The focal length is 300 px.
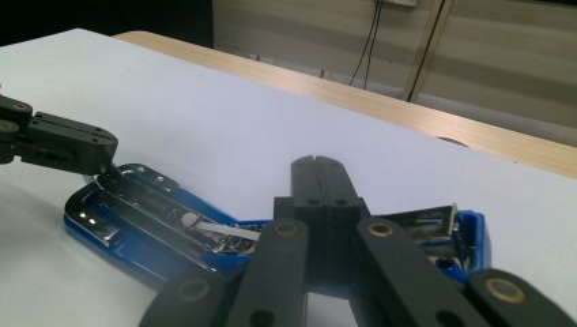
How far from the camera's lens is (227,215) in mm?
175

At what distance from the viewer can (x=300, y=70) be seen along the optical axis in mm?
1459

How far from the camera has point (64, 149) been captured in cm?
15.3

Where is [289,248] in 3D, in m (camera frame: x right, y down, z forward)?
(0.000, 0.018, 0.063)

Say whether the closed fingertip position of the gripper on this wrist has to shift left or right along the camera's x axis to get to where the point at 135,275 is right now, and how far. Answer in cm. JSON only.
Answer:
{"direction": "left", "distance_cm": 8.9}

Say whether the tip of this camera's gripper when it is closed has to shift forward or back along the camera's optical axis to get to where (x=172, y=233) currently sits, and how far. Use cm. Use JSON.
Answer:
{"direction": "forward", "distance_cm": 4.0}

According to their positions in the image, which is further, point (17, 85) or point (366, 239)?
point (17, 85)

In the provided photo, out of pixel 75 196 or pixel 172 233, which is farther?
pixel 75 196

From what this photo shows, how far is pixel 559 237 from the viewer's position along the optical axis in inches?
7.53

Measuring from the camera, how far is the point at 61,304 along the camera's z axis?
0.143 meters

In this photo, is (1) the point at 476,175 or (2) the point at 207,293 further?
(1) the point at 476,175

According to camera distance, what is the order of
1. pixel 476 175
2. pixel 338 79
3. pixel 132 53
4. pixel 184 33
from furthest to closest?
pixel 338 79, pixel 184 33, pixel 132 53, pixel 476 175

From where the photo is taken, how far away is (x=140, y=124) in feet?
0.870

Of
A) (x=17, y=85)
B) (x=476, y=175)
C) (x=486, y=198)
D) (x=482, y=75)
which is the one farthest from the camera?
(x=482, y=75)

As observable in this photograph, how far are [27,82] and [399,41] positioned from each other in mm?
1253

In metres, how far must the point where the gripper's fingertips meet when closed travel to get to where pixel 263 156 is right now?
0.131

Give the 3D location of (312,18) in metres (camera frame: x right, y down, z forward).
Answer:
(0.107, -0.638, 1.301)

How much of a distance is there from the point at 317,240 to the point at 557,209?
0.229 m

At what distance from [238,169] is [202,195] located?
0.117 feet

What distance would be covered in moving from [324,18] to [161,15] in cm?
67.2

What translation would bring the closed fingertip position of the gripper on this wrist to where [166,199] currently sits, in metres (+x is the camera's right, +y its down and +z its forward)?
(-0.078, 0.014, 0.055)

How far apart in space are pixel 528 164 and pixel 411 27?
1.086 meters

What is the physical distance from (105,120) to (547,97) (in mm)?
1467

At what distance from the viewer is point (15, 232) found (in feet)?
0.566

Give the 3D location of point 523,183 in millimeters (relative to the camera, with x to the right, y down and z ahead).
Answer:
(186, 16, 231)

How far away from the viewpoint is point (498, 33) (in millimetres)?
1091

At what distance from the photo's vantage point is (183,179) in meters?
0.215
